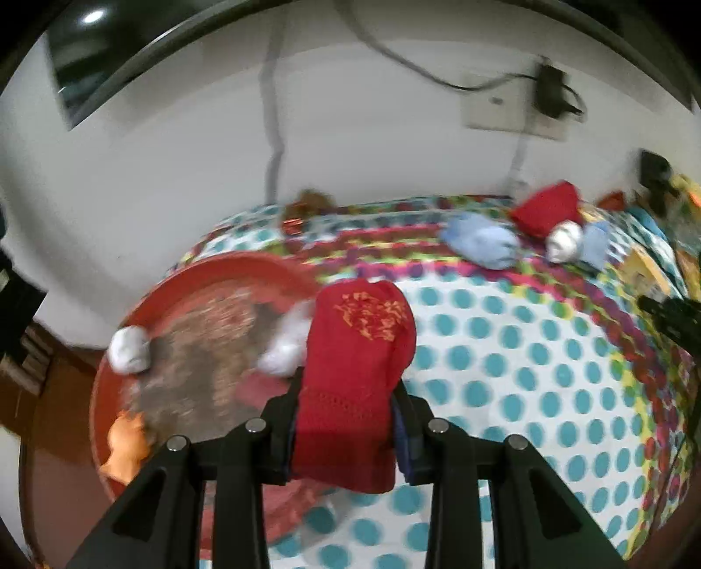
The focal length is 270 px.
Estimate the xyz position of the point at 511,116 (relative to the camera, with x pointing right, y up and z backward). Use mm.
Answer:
(222, 249, -244)

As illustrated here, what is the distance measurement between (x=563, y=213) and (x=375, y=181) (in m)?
0.268

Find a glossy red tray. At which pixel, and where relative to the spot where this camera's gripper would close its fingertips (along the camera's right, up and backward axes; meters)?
[131, 315], offset (-0.287, 0.016, -0.146)

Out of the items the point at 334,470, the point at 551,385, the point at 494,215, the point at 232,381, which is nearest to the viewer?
the point at 334,470

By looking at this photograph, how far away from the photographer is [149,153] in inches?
11.79

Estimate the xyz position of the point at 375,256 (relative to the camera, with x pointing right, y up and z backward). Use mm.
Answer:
(35, 53, -310)

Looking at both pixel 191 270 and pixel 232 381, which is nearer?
pixel 232 381

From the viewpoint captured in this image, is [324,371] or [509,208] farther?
[509,208]

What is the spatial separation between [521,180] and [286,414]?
410mm

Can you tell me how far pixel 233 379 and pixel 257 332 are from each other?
5.7 centimetres

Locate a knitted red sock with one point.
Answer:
(356, 372)

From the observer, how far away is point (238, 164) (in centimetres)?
33.8

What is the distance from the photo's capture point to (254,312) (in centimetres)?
28.9

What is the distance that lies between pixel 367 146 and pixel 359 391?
1.089ft

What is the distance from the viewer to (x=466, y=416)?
186 millimetres

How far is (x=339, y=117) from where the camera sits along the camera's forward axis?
286 mm

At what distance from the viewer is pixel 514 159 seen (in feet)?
0.982

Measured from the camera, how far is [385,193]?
376 millimetres

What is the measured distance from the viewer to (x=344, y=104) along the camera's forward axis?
0.888 ft
